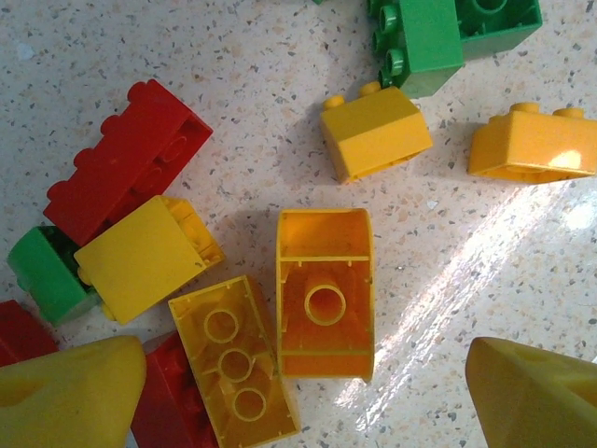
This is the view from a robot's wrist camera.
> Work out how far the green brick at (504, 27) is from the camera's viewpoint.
I'd say 138 mm.
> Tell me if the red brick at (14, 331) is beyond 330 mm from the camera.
no
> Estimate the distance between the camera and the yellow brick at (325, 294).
Estimated at 125 mm.
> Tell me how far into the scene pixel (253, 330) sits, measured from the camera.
I'd say 142 mm.
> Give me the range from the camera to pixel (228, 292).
Roughly 140 mm.
